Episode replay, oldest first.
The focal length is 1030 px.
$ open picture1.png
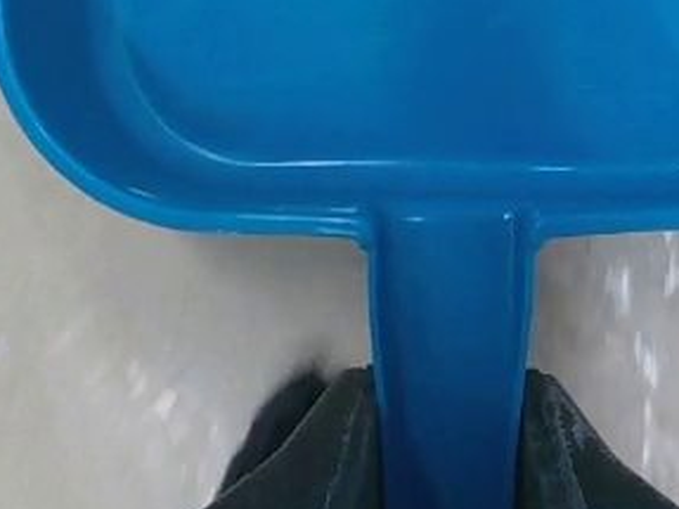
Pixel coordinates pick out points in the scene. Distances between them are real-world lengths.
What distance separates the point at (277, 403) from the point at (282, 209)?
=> 48 millimeters
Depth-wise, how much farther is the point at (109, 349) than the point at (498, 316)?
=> 46 millimeters
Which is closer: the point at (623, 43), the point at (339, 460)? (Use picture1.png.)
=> the point at (339, 460)
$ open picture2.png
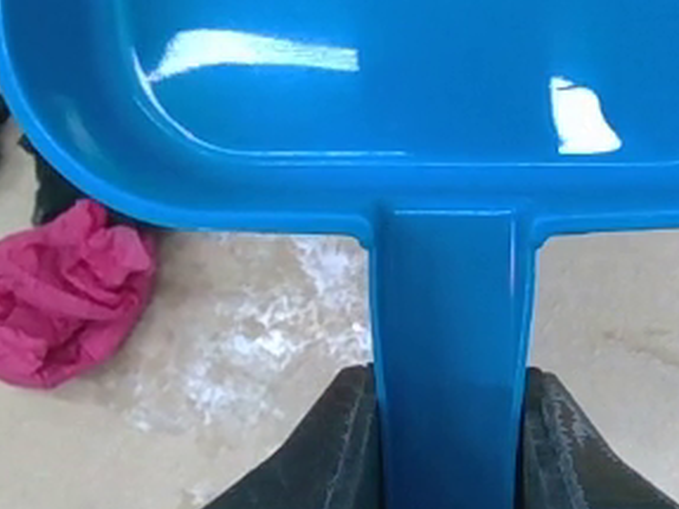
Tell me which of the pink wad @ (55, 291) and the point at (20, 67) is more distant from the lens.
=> the pink wad @ (55, 291)
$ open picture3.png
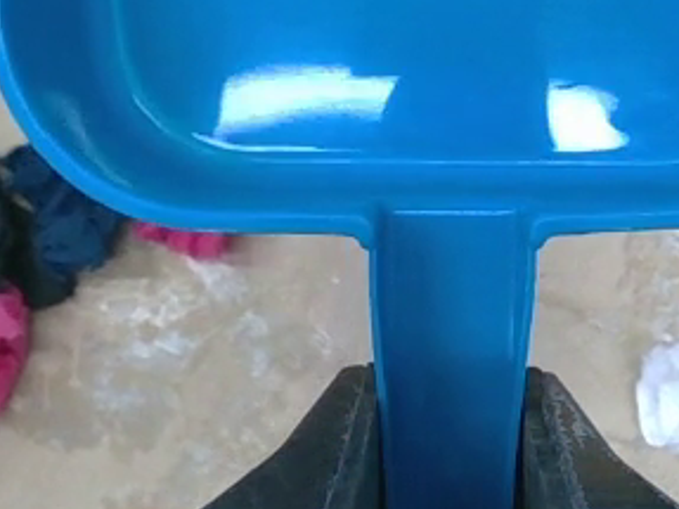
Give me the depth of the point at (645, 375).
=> 309 millimeters
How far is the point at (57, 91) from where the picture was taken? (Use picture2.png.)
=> 134 millimeters
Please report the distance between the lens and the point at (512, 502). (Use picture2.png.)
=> 129 millimeters
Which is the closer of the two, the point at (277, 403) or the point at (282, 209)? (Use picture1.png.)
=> the point at (282, 209)
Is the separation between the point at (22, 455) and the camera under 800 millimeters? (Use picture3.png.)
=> yes
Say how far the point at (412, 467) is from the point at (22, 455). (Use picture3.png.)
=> 265 millimeters
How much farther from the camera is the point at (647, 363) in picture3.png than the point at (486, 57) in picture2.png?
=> 169 millimeters
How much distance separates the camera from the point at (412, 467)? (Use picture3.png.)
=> 128 millimeters
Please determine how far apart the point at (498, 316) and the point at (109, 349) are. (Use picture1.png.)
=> 74 millimeters
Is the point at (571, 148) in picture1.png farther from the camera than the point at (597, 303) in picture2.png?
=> no
